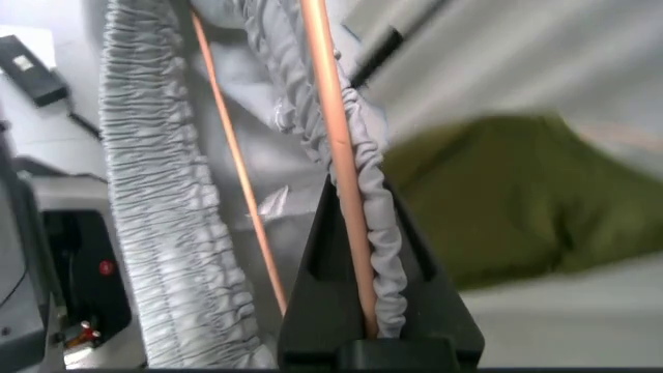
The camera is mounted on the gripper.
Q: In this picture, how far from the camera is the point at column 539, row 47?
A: The camera is separated from the point at column 539, row 47 by 965 millimeters.
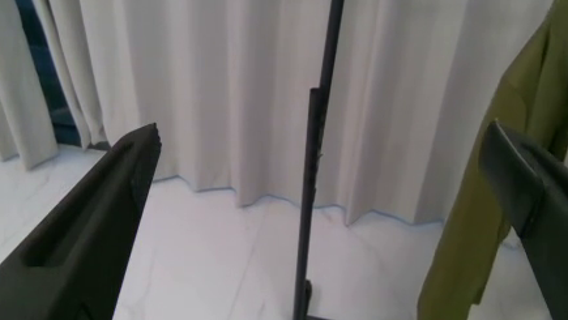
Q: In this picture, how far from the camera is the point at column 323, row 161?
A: The camera is separated from the point at column 323, row 161 by 1550 millimeters.
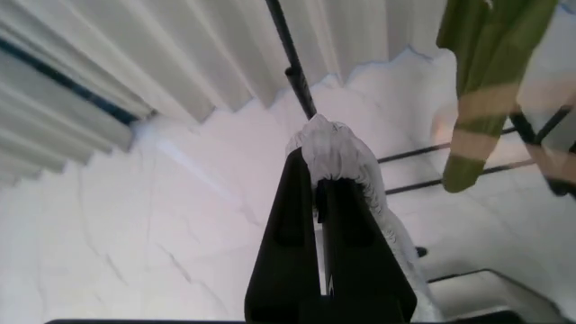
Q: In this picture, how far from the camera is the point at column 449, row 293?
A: The camera is separated from the point at column 449, row 293 by 812 millimeters.
